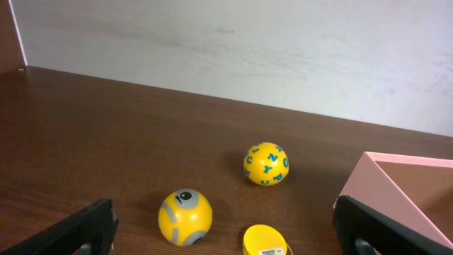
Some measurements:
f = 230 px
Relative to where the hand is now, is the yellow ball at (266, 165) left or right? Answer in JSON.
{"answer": "right"}
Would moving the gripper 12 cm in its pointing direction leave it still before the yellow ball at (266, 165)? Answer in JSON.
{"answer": true}
